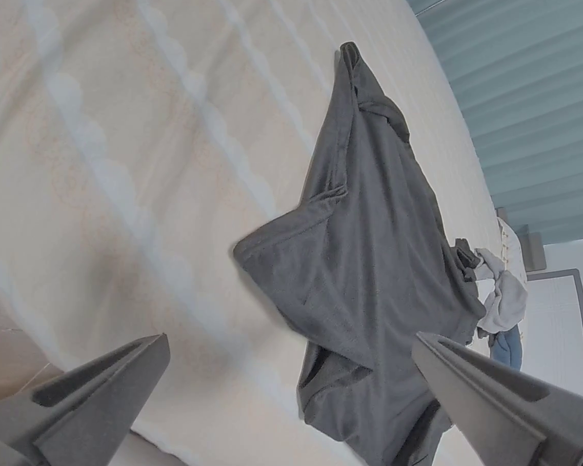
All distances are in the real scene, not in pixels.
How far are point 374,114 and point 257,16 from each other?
167mm

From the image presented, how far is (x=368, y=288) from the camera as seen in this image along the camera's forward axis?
0.239 m

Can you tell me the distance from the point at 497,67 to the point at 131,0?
5.444 ft

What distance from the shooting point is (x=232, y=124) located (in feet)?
0.549

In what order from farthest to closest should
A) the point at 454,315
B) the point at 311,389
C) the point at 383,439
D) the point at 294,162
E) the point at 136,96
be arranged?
1. the point at 454,315
2. the point at 383,439
3. the point at 294,162
4. the point at 311,389
5. the point at 136,96

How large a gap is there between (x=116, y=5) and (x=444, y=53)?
1615 mm

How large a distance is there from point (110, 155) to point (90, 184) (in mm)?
18

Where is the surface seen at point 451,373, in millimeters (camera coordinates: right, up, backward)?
(47, -42, -67)

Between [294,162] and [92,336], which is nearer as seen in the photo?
[92,336]

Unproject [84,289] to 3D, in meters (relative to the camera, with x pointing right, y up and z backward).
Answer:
(-0.095, -0.028, -0.103)

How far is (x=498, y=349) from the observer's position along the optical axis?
692 mm

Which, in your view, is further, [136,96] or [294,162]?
[294,162]

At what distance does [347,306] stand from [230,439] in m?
0.134

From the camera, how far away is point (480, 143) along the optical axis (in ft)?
4.331

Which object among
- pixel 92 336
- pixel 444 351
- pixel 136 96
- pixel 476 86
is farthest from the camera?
pixel 476 86

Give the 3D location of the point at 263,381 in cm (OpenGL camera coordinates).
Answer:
(-1.7, -9.5, -15.8)

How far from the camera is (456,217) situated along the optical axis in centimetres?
54.1

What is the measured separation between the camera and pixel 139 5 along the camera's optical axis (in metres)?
0.122

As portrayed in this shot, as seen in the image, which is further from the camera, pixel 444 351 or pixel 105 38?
pixel 105 38

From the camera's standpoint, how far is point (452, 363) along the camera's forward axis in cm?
6.8

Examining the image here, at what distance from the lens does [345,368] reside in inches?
6.42

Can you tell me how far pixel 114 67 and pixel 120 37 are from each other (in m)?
0.024

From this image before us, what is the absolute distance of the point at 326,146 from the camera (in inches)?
8.76
